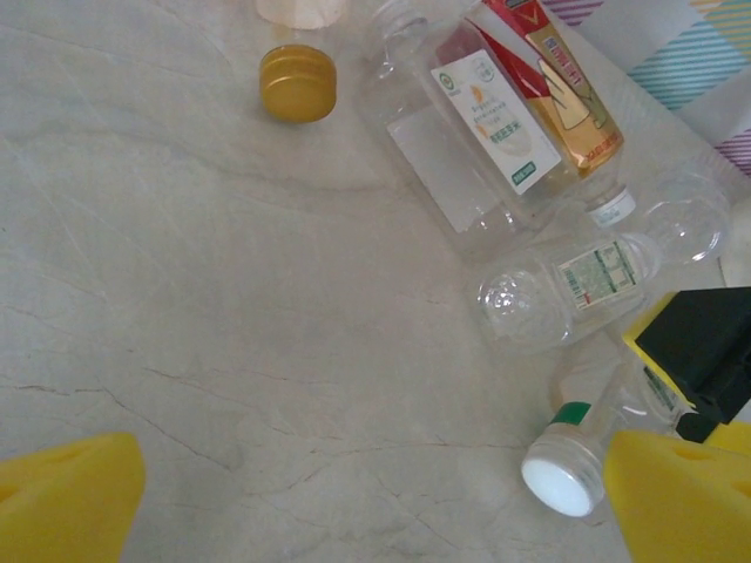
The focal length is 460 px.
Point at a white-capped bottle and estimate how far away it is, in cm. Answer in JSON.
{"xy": [563, 469], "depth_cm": 22.9}
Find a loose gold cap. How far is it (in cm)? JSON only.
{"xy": [298, 82], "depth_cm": 22.4}
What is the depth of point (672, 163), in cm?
49.6
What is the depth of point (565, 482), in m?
0.230
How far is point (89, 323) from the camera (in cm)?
18.3
